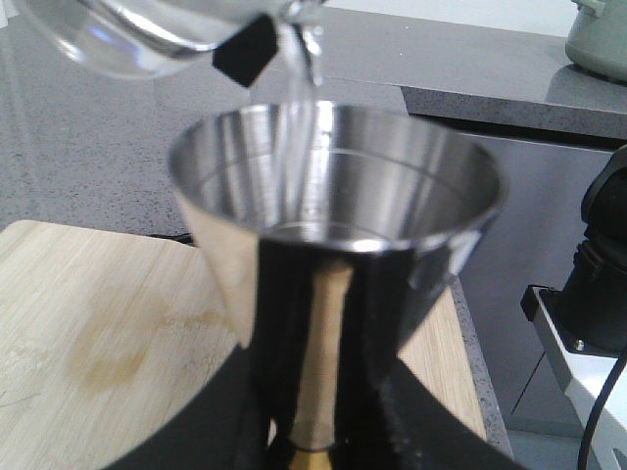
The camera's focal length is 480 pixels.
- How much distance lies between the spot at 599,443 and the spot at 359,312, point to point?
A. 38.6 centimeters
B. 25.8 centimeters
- A.
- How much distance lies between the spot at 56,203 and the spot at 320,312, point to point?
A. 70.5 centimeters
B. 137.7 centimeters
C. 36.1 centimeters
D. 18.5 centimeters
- C.
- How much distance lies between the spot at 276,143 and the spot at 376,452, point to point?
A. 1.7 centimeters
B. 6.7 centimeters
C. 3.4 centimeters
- B.
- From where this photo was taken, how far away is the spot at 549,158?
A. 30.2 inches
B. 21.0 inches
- A.
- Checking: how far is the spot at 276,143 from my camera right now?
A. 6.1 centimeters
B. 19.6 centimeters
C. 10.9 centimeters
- C.
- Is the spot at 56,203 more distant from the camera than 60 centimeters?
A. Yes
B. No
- B.
